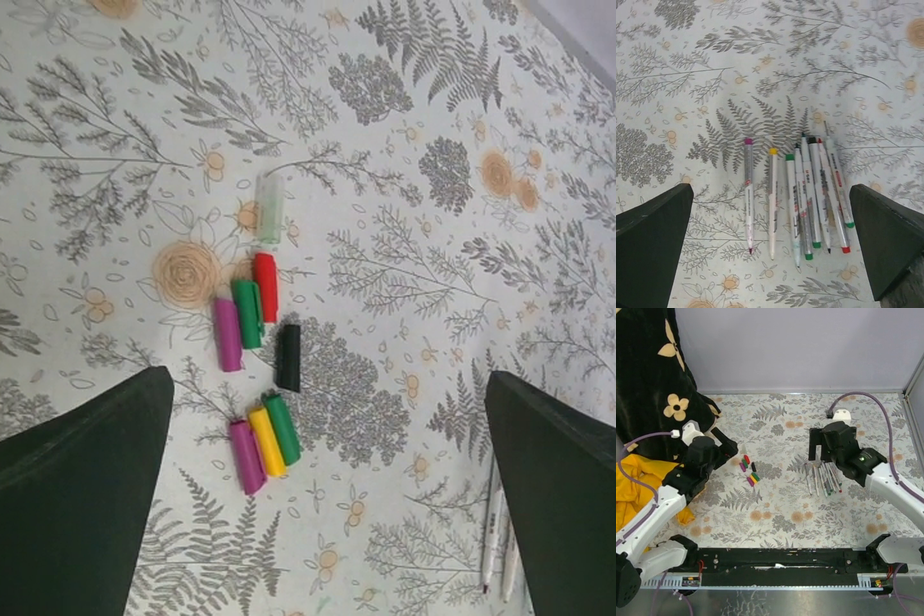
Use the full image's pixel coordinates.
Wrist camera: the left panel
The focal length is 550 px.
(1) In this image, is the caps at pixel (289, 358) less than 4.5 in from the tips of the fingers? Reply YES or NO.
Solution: NO.
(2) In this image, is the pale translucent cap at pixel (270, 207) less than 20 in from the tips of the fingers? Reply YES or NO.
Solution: YES.
